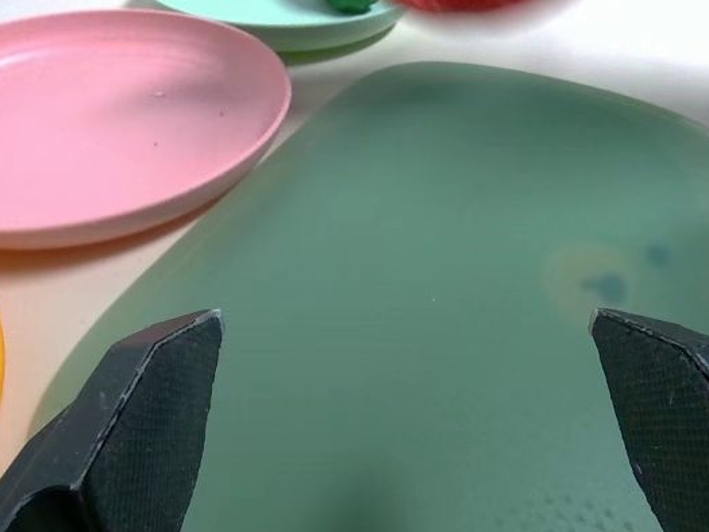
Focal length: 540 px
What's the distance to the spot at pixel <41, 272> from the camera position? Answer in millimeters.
I'd estimate 201mm.

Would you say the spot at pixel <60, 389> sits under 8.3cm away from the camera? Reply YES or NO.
NO.

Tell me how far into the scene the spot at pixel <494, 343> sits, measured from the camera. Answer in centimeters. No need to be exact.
The camera is 18cm from the spot at pixel <494, 343>.

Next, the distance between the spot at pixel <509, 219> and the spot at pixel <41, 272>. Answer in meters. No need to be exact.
0.19m or so.

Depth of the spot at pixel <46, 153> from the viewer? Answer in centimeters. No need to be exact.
25cm from the camera.

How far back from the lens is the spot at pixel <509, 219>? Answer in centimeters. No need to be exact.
Maybe 23cm.

